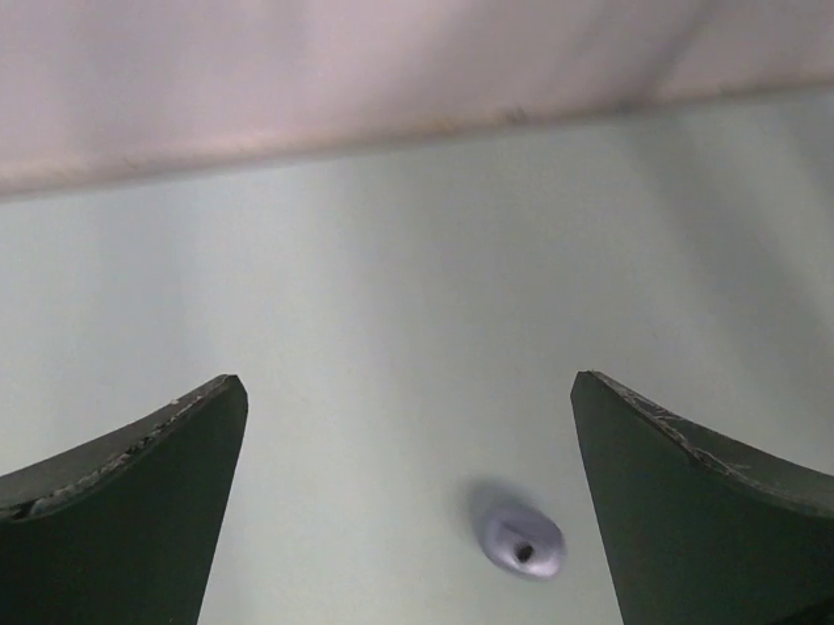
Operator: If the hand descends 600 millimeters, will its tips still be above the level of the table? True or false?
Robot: false
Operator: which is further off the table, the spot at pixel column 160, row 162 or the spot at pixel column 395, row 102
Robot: the spot at pixel column 395, row 102
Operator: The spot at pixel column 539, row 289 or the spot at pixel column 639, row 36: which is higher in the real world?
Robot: the spot at pixel column 639, row 36
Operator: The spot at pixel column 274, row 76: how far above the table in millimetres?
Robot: 81 millimeters
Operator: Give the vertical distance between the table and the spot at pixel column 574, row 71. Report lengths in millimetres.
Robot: 49 millimeters
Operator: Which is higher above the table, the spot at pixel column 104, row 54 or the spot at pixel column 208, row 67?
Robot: the spot at pixel column 104, row 54
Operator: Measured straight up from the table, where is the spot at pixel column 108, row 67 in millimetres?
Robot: 105 millimeters
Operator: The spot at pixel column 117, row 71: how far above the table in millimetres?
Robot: 99 millimeters
